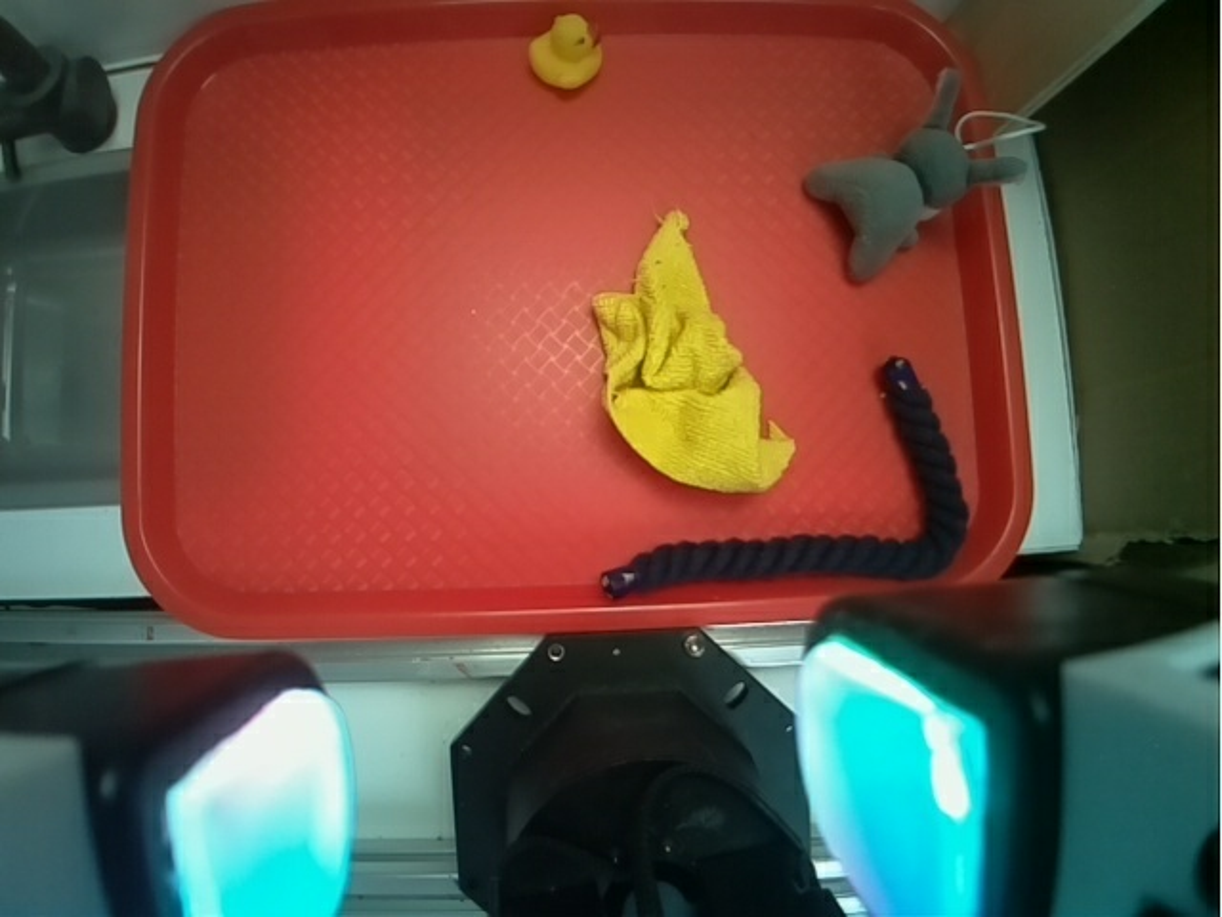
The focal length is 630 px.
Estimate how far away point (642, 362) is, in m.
0.270
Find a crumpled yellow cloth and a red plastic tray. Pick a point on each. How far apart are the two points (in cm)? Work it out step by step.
Crumpled yellow cloth: at (686, 381), depth ≈ 26.3 cm
Red plastic tray: at (380, 575), depth ≈ 27.9 cm
Difference across the image ≈ 15.8 cm
Depth difference = 27.9 − 26.3 = 1.6 cm
Straight-line distance = √(difference across the image² + depth difference²) = √(15.8² + 1.6²) = 15.9 cm
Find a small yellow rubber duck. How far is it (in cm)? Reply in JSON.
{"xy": [564, 52], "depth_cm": 28.6}
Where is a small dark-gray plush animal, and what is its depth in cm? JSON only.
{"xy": [886, 191], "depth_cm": 27.2}
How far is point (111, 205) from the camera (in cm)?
29.9
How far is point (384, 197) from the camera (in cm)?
29.1
